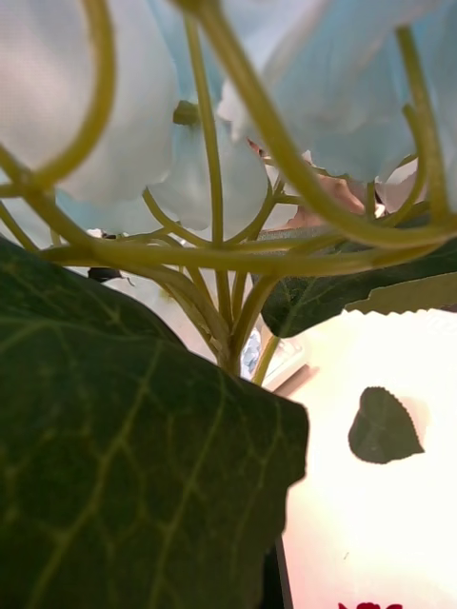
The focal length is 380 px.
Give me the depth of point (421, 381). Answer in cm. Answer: 48 centimeters
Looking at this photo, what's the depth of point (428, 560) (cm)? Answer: 32 centimeters
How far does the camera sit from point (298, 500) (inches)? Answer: 18 inches
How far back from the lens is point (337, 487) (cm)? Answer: 43 centimeters
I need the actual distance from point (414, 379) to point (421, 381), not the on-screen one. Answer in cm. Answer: 1 centimeter
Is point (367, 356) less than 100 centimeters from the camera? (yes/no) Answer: yes
